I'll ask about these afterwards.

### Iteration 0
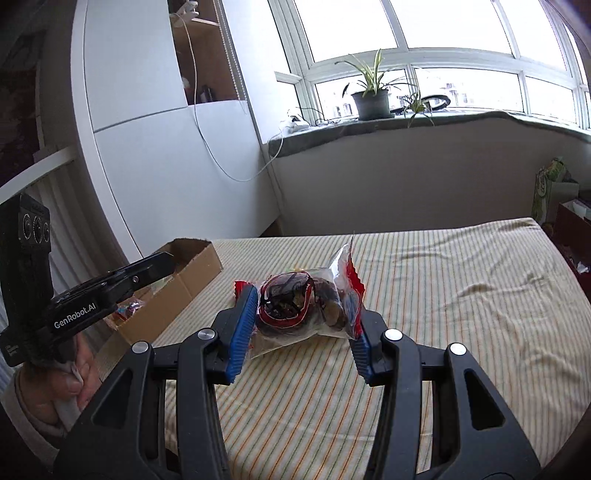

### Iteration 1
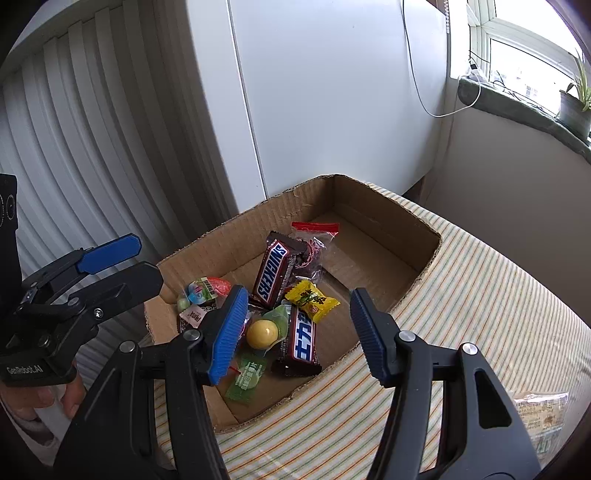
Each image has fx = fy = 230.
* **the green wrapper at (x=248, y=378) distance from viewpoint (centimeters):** 16.2
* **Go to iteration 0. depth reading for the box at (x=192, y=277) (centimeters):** 36.9
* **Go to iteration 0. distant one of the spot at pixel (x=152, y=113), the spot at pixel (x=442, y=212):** spot at pixel (x=442, y=212)
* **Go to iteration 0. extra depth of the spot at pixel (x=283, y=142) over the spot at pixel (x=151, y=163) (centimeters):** 36.8
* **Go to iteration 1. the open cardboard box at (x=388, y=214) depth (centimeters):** 23.8
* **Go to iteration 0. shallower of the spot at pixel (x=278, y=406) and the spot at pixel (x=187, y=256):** spot at pixel (x=278, y=406)
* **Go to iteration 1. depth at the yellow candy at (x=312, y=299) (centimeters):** 19.3
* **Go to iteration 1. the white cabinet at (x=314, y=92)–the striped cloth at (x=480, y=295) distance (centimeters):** 30.5
